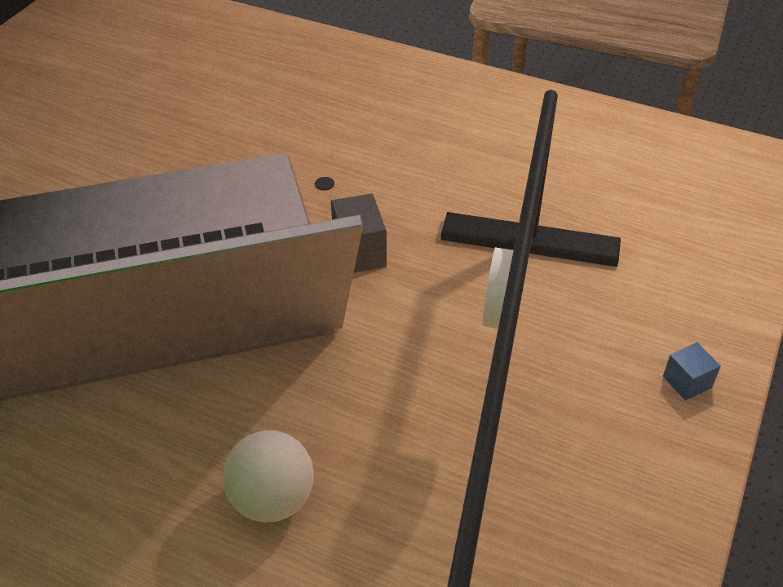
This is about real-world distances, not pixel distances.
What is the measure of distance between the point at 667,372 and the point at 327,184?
1.212ft

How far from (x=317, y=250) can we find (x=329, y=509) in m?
0.196

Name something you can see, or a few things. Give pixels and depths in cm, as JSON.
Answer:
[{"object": "cube", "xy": [691, 371], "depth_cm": 73.5}, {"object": "coin", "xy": [324, 183], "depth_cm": 92.8}]

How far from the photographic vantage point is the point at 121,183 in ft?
2.995

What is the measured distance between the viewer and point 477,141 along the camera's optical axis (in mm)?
977

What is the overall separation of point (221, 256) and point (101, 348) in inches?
6.52

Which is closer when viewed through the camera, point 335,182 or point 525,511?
point 525,511

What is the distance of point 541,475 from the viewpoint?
0.703 metres

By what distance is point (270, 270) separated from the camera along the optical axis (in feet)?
2.051

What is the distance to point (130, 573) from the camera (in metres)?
0.650

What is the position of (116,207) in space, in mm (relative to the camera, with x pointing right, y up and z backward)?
(-257, 80, -890)

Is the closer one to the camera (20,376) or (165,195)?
(20,376)

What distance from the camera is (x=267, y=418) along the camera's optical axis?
0.739 metres

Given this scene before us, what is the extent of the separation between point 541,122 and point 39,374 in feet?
1.388

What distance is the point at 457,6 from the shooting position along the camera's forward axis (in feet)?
8.551

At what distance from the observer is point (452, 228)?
869 millimetres

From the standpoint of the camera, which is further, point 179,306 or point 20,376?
point 20,376

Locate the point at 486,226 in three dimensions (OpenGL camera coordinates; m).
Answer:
(0.087, 0.062, -0.871)
